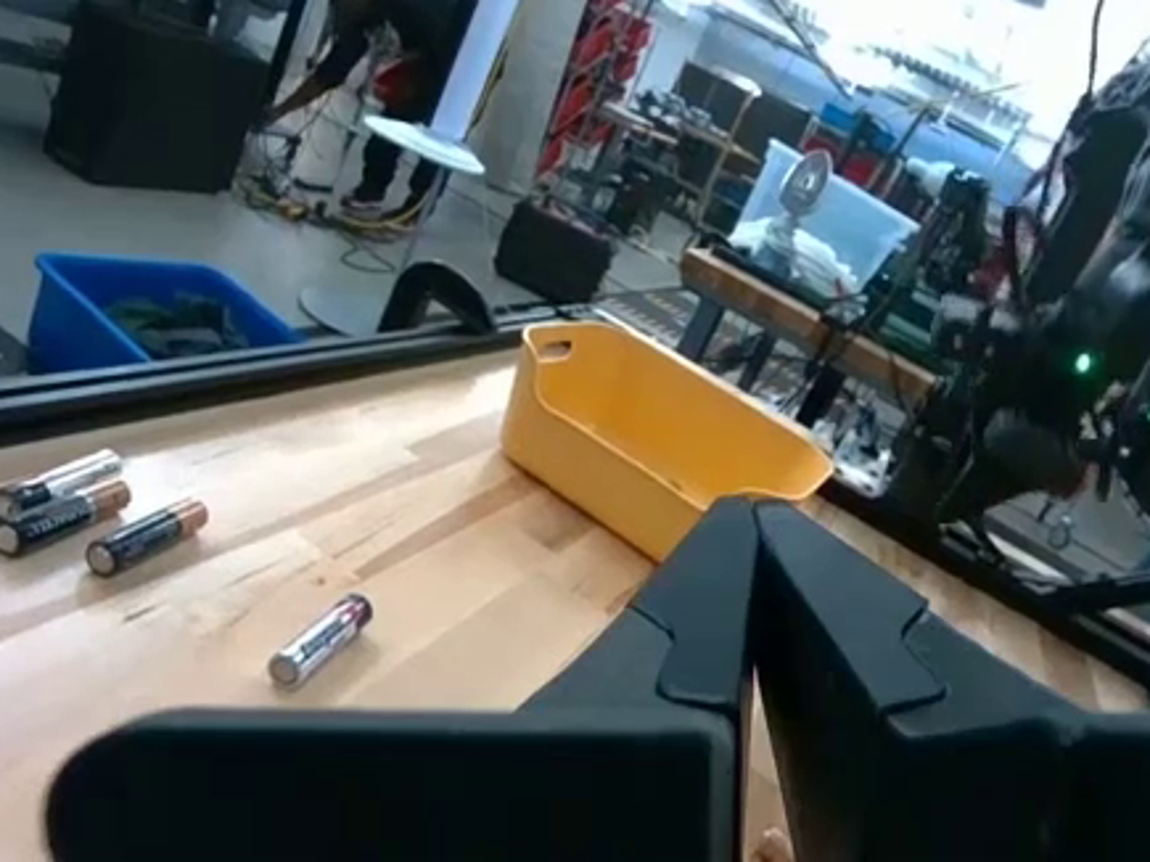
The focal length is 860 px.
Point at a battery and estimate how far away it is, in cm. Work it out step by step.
Position in the image: (302, 654)
Endpoints: (274, 681), (367, 599)
Size in the image = √((367 - 274)² + (681 - 599)²) = 124 px
Real size ≈ 4.8 cm
Distance = focal length × real size / size in the image = 860 × 4.8 / 124 = 33.3 cm
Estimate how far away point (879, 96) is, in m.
4.688
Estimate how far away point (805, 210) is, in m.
1.977
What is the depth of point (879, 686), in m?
0.062
